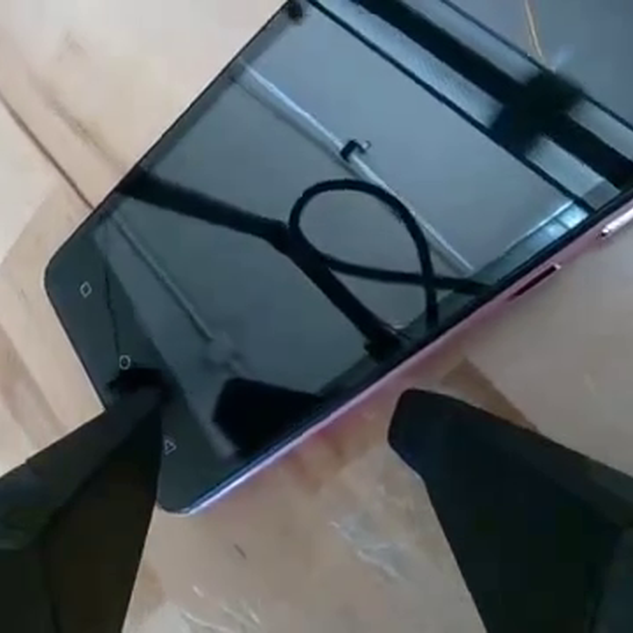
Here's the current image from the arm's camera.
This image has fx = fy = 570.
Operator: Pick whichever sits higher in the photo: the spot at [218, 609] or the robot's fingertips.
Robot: The robot's fingertips.
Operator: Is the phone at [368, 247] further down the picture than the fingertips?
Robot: No.
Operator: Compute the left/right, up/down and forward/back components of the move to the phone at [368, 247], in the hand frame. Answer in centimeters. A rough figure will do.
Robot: Right 1 cm, up 3 cm, forward 1 cm.
